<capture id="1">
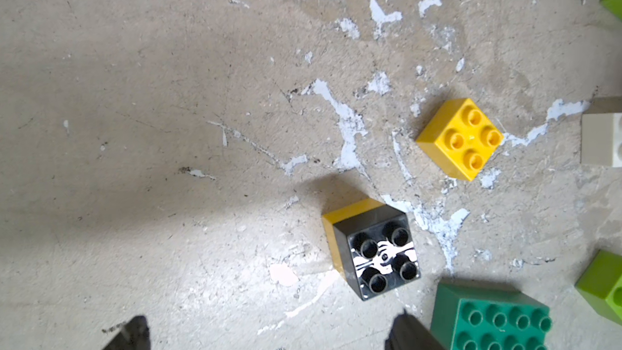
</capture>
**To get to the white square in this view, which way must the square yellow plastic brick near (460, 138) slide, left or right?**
right

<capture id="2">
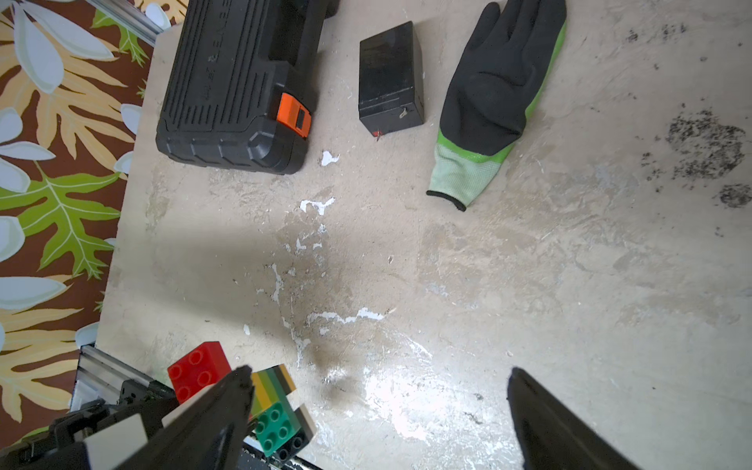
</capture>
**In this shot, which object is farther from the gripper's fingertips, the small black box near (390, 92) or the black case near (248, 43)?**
black case

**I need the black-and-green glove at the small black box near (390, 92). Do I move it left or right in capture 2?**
left

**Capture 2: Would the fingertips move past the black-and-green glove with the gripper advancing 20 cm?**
no

